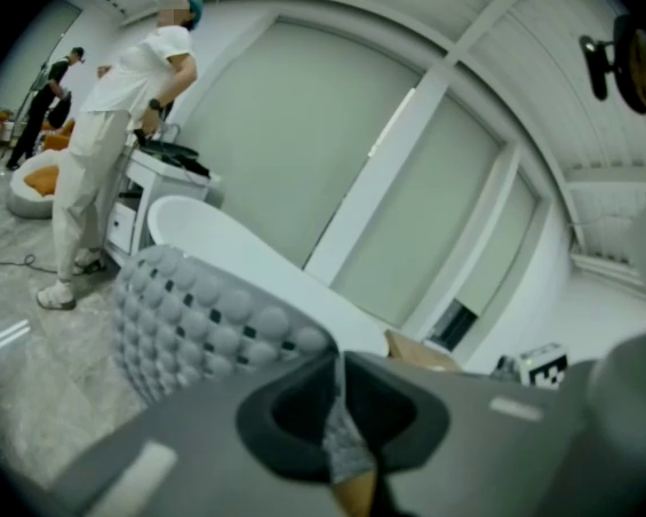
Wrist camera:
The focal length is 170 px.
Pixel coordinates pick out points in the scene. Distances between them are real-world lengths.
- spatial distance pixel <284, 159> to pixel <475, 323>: 2432 mm
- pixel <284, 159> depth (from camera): 1164 mm
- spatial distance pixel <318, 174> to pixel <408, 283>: 1066 mm
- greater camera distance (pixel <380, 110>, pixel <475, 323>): pixel <475, 323>
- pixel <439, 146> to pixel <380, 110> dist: 551 mm
